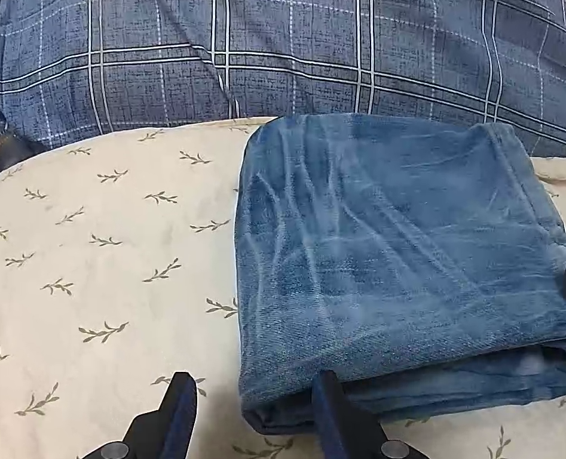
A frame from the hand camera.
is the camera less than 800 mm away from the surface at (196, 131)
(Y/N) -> Y
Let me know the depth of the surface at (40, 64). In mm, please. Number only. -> 367
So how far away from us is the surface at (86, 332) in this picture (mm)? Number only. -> 194
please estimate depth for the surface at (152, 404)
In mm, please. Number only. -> 165
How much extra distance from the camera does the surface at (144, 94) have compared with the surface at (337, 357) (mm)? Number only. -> 264
